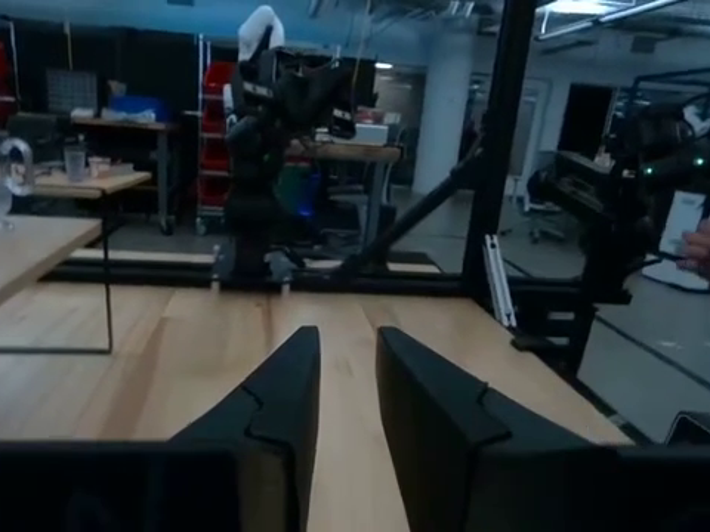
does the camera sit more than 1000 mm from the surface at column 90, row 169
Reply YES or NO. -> YES
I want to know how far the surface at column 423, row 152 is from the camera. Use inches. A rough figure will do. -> 207 in
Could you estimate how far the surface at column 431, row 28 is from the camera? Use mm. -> 5010 mm
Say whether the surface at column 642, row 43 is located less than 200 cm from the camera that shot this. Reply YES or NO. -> NO
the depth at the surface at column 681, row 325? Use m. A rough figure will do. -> 3.52 m
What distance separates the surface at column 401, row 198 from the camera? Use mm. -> 5013 mm
